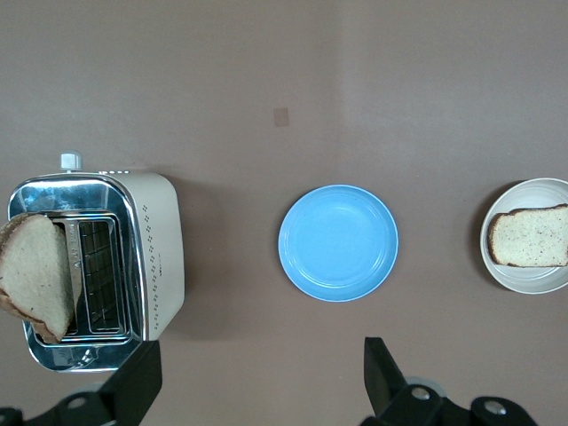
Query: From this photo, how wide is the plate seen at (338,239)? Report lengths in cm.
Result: Maybe 19.9 cm.
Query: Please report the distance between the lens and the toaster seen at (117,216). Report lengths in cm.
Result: The toaster seen at (117,216) sits about 40.0 cm away.
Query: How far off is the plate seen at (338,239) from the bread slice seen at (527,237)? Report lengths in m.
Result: I get 0.318 m.
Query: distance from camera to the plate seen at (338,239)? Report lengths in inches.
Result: 23.0 in.
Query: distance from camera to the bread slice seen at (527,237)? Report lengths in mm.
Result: The depth is 574 mm.
